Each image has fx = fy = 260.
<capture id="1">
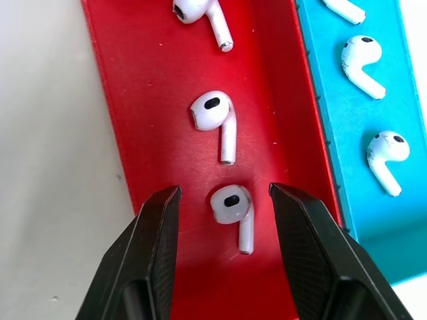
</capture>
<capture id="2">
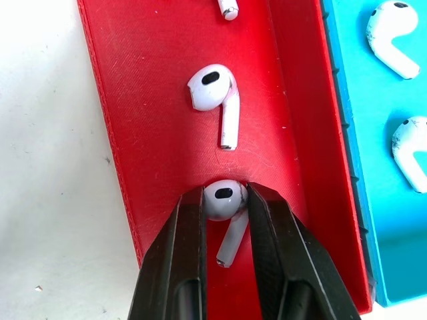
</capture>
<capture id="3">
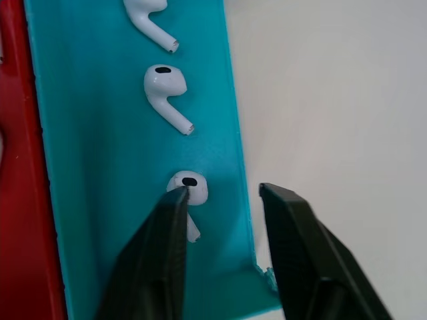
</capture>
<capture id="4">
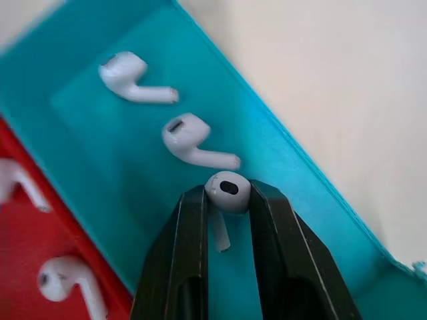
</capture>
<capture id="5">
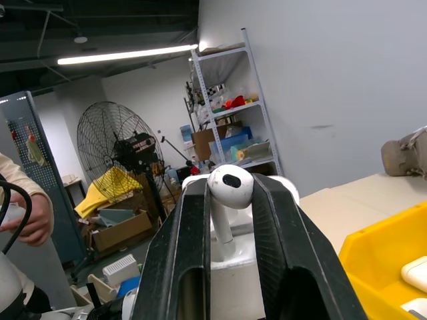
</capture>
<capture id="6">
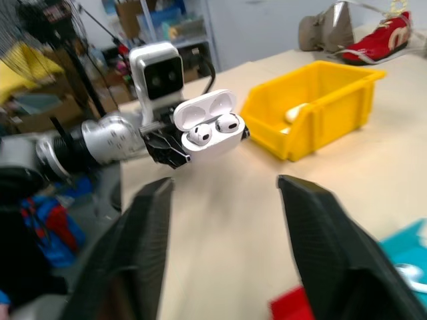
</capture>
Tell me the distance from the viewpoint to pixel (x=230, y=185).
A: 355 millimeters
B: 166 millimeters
A
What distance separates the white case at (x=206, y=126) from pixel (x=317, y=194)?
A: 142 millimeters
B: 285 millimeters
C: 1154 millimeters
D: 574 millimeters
A
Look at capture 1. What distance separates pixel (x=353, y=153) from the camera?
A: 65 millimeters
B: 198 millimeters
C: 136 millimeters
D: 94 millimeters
C
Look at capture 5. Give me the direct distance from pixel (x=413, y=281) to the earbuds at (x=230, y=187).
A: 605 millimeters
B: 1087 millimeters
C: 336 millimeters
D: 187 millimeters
C
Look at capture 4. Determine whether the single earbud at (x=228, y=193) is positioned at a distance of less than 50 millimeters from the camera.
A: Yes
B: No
B
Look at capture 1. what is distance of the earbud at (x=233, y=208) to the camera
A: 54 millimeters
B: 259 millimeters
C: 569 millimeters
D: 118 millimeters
D
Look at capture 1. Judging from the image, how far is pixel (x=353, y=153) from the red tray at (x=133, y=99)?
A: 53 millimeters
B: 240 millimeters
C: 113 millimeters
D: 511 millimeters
C
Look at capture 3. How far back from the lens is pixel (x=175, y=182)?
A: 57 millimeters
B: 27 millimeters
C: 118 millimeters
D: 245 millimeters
C
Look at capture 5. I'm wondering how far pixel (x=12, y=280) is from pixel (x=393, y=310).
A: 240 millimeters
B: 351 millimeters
B
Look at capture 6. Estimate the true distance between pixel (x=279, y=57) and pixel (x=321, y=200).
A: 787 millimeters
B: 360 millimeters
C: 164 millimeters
A
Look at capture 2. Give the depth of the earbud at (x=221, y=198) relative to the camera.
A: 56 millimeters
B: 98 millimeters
B
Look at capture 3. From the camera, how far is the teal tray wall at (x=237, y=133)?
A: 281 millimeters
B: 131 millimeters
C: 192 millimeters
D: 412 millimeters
B
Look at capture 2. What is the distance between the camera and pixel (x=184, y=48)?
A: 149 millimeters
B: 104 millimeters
B
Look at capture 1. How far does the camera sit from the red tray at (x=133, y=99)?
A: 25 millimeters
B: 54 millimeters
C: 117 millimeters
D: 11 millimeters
C
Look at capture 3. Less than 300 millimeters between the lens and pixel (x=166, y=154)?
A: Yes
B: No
A
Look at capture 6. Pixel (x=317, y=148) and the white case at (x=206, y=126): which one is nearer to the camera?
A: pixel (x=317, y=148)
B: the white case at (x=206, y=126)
B
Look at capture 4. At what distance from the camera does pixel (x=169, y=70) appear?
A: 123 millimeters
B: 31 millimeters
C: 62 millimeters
A
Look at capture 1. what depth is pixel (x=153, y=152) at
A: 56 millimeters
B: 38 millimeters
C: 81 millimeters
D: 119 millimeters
D
